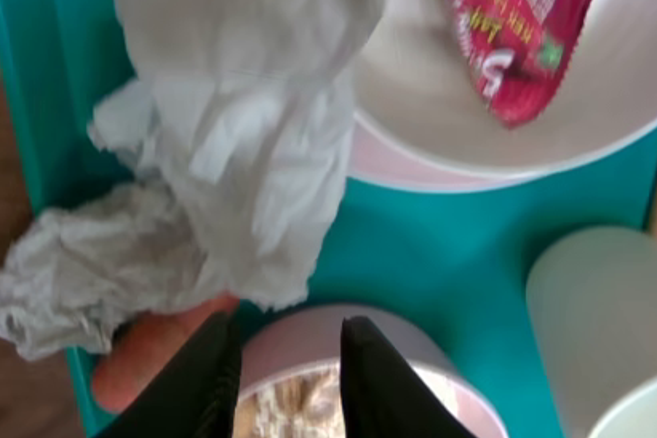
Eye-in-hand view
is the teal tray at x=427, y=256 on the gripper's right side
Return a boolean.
True

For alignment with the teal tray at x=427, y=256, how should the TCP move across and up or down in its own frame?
55 millimetres right, 57 millimetres down.

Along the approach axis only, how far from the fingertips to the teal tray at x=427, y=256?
Approximately 99 millimetres.

